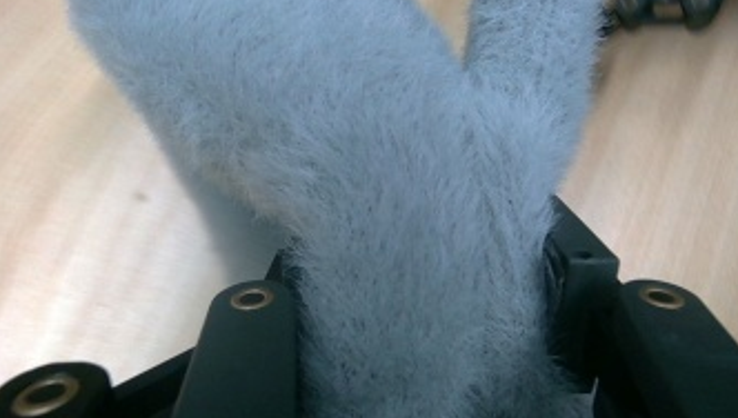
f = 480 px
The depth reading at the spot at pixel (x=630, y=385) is 6.8 cm.
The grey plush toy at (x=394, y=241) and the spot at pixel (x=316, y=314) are 1.9 cm apart.
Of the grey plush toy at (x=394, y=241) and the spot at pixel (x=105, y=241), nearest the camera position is the grey plush toy at (x=394, y=241).
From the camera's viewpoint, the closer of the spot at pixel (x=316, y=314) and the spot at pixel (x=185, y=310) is the spot at pixel (x=316, y=314).
